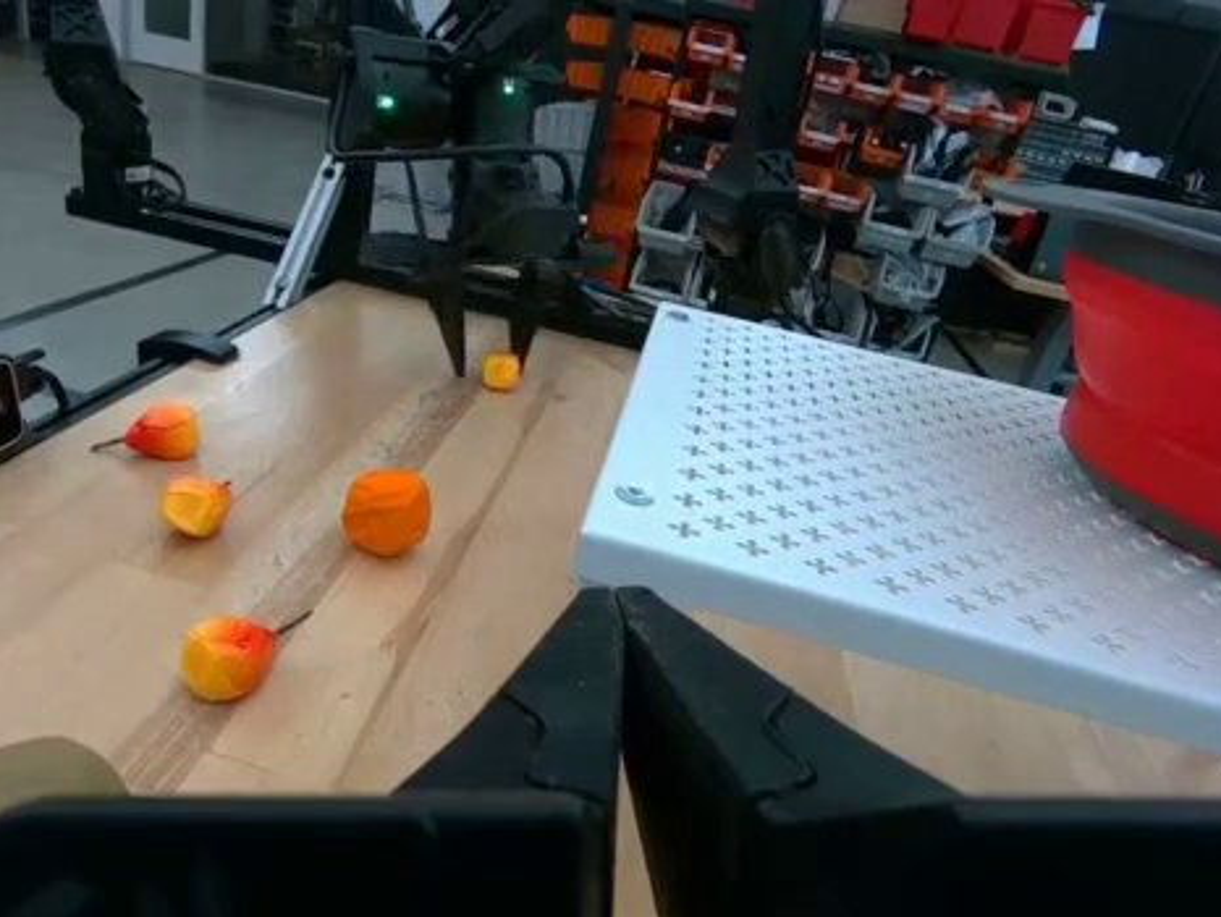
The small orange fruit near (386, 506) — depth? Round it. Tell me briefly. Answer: Looking through the camera, the small orange fruit near (386, 506) is about 39 centimetres away.
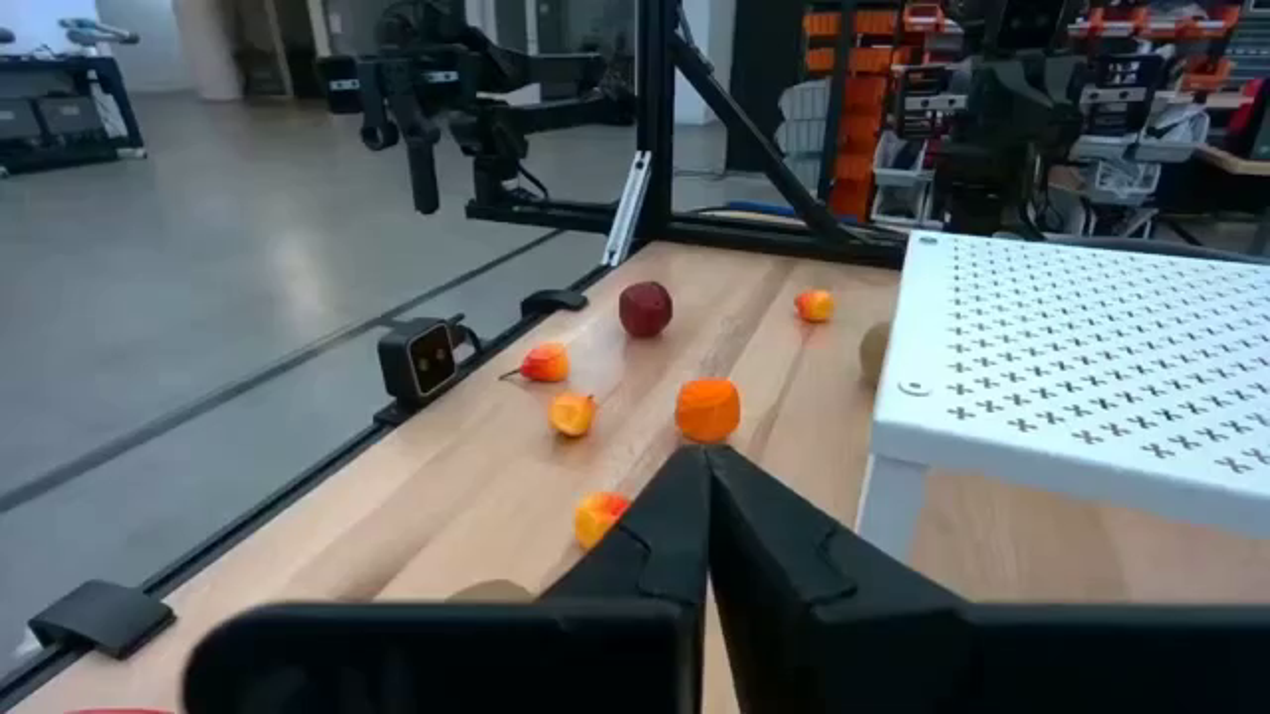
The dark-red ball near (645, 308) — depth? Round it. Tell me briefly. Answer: Looking through the camera, the dark-red ball near (645, 308) is about 54 centimetres away.
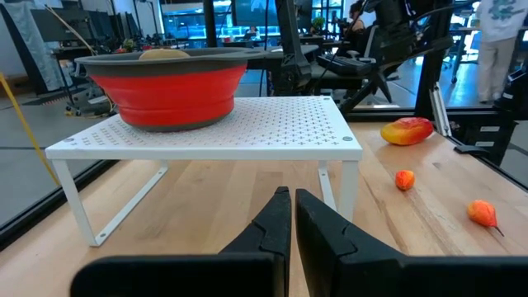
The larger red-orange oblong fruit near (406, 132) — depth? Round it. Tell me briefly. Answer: Looking through the camera, the larger red-orange oblong fruit near (406, 132) is about 56 centimetres away.
